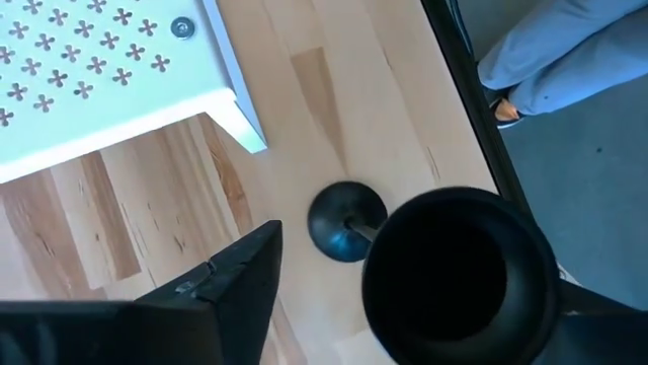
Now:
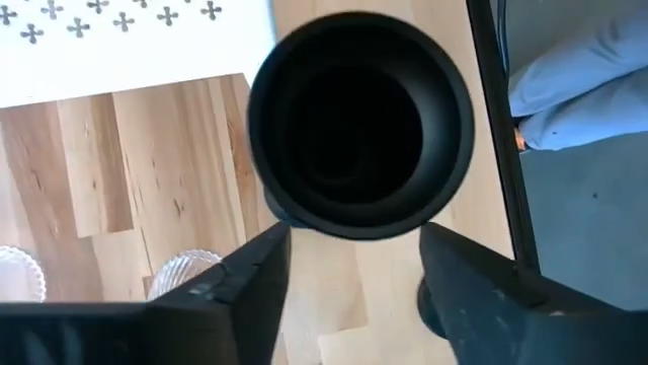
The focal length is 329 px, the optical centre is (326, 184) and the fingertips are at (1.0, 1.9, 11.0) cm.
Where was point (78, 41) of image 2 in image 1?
[45, 116]
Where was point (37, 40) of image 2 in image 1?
[9, 122]
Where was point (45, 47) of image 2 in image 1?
[17, 127]
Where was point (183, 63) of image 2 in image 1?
[146, 117]
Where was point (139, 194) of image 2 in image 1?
[140, 238]
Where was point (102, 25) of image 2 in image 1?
[64, 98]
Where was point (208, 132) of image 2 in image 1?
[195, 167]
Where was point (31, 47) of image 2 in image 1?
[6, 129]
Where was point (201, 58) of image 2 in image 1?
[161, 109]
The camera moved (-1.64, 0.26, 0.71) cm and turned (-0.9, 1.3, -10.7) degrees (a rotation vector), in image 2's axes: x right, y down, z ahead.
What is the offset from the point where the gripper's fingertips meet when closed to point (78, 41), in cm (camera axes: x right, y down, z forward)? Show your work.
In image 1: (45, 116)
Lens distortion: small
With the camera's turn undone = (45, 116) rotated by (0.9, -1.3, 10.7) degrees = (49, 56)
Shift in x = 49 - 78 = -29 px
Pixels from centre = 49 - 326 = -277 px
Depth = (focal length · move right - pixels from centre · move ahead) / shift = (329 · (-1.64) - (-277) · 0.71) / (-29) = (-539.56 - (-196.67)) / (-29) = -342.89 / (-29) = 11.8 cm
Right of the camera = (x - centre x) · depth / focal length = (78 - 326) · 11.8 / 329 = -8.9 cm
Down from the camera = (y - centre y) · depth / focal length = (41 - 184) · 11.8 / 329 = -5.1 cm
From the fingertips = (right, down, depth) - fingertips = (-8.9, -5.1, 11.8) - (1.0, 1.9, 11.0) = (-9.9, -7.0, 0.8) cm
Is that point where the fingertips would close? no
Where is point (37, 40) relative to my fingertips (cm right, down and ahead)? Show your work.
In image 1: (9, 122)
Lens distortion: small, but there's too little parallax to triangulate reliably
Depth by eye ≈ 11.7 cm
Right of the camera = (x - centre x) · depth / focal length = (37 - 326) · 11.7 / 329 = -10.3 cm
Down from the camera = (y - centre y) · depth / focal length = (40 - 184) · 11.7 / 329 = -5.1 cm
From the fingertips = (right, down, depth) - fingertips = (-10.3, -5.1, 11.7) - (1.0, 1.9, 11.0) = (-11.3, -7.0, 0.7) cm
Is that point where the fingertips would close? no
